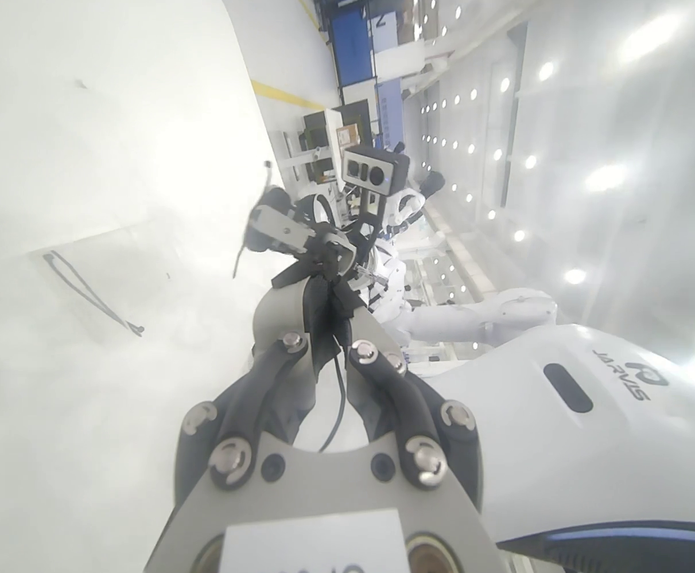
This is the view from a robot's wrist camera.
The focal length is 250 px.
Say the depth of the point at (188, 26). Answer in cm. Round it. Digits only.
42

What's the camera depth reading for the point at (336, 28)? Answer in cm. Round it. Digits only.
450

Using depth, how far is the point at (468, 367) from the point at (444, 7)? Answer in cm. Round it. Digits only.
780

Is the point at (545, 36) in excess of 800 cm from the lens?
nope

